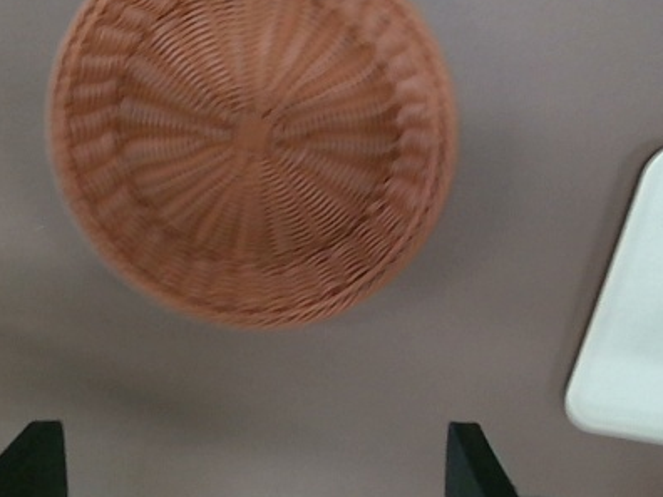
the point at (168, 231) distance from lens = 52.9 centimeters
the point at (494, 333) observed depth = 57.2 centimeters
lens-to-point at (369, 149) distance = 50.8 centimeters
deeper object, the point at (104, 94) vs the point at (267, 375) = the point at (267, 375)
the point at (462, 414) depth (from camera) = 60.2 centimeters
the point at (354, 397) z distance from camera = 59.8 centimeters
